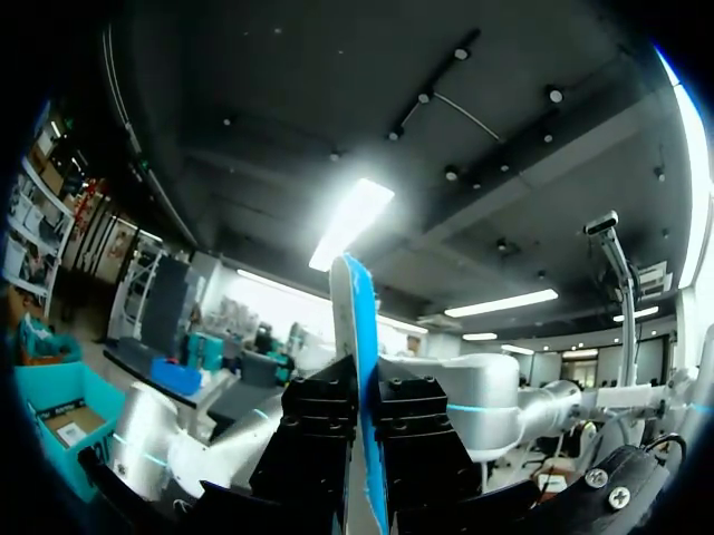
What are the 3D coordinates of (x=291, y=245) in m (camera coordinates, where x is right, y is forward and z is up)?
(-1.388, 4.398, 0.548)

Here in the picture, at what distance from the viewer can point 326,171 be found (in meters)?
2.590

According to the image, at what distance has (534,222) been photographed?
227.9 cm

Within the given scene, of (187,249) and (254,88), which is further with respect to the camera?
(187,249)

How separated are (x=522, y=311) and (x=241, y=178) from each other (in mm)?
6104

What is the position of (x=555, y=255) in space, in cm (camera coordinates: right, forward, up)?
(281.8, 262.9, 27.1)

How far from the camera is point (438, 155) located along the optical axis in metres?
2.015

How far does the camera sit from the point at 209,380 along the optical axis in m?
1.399

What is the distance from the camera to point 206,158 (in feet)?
8.419

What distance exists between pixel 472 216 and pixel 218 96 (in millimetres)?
3069

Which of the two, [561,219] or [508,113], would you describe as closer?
[508,113]

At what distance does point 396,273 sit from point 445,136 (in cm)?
287.5

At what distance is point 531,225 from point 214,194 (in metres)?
4.819

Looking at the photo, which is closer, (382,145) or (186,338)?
(186,338)

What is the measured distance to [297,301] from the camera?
5361 millimetres

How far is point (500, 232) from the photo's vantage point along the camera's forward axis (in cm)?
268.6

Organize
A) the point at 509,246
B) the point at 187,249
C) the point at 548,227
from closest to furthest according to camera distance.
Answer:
the point at 548,227 → the point at 509,246 → the point at 187,249

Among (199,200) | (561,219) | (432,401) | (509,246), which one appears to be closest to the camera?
(432,401)

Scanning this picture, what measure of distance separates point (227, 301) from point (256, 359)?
3564 mm

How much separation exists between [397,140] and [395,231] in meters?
1.465

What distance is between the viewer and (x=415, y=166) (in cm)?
223.4

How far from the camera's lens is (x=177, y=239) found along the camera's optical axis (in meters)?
4.380

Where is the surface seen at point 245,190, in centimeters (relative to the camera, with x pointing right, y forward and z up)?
(-178.7, 310.8, 127.9)
